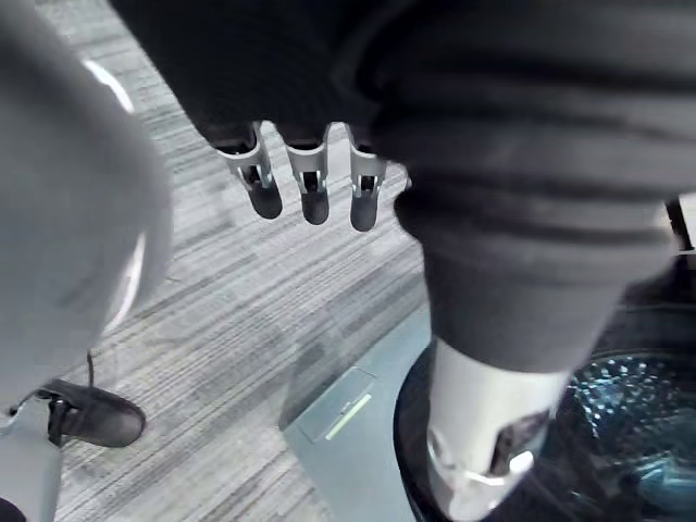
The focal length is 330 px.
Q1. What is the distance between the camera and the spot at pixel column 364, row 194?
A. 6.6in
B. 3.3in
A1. A

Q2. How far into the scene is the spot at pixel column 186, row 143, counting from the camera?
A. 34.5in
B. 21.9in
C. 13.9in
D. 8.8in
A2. B

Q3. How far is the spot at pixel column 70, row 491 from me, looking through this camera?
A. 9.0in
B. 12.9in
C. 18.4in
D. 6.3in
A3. C

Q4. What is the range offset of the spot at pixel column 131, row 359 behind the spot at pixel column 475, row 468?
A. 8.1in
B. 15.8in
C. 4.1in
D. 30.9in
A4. B

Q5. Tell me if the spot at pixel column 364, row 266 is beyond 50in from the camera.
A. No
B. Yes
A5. A

